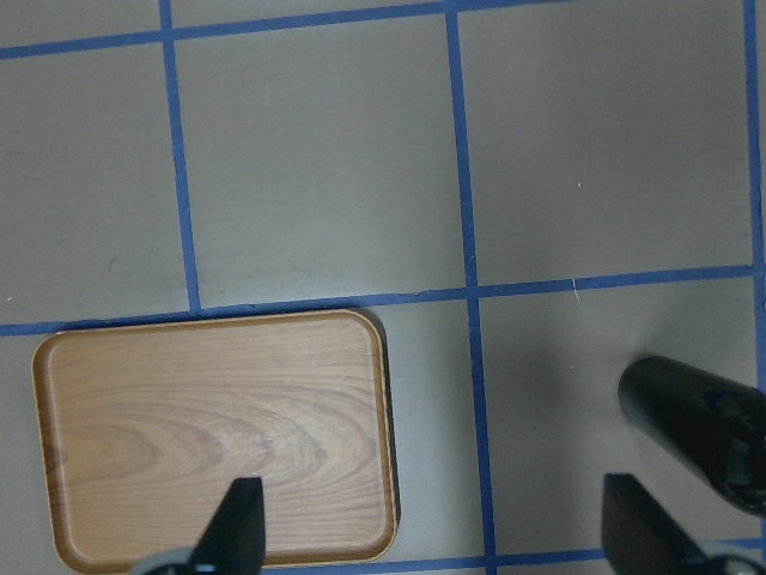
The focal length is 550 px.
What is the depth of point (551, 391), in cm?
48.3
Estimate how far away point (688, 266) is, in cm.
47.2
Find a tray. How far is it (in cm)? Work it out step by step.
Position in the image: (158, 413)
Opposite edges: (44, 459), (390, 432)
Apparent span = sqrt((390 - 44)^2 + (459 - 432)^2) = 347 px
Actual span ≈ 31.4 cm
Depth = focal length * actual span / apparent span = 550 * 31.4 / 347 = 49.8 cm
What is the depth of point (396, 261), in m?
0.481
